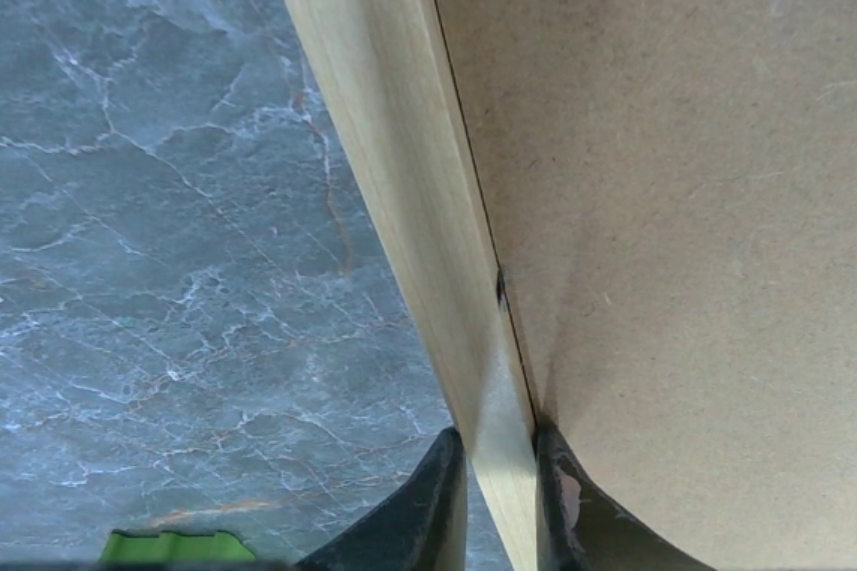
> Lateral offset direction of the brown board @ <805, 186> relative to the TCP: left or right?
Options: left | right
right
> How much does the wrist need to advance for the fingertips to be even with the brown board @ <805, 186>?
0.006 metres.
